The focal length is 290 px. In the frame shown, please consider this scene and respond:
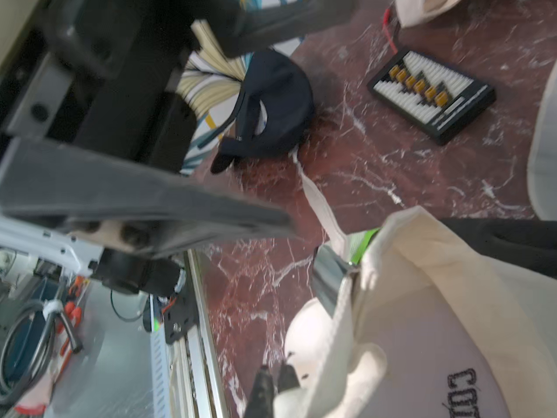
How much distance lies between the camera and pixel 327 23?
0.380ft

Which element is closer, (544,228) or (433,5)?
(544,228)

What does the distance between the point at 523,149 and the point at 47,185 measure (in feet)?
1.141

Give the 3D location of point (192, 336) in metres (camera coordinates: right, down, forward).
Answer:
(-0.133, 0.182, 0.449)

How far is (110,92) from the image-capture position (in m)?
0.117

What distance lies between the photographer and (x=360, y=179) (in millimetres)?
375

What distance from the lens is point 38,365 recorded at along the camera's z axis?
668mm

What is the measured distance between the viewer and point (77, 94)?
0.108 metres

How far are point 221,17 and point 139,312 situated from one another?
0.572 m

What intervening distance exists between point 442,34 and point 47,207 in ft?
1.518

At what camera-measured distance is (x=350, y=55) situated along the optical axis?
488mm

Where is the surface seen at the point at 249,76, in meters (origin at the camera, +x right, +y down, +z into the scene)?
(-0.050, -0.211, 0.508)

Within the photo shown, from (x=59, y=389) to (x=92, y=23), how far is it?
82.6cm

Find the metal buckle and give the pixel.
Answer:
(328,267)

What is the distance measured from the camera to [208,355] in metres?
0.415

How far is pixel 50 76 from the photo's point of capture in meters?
0.098

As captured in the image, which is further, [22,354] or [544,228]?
[22,354]

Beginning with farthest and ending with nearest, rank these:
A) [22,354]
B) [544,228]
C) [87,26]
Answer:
[22,354] > [544,228] > [87,26]
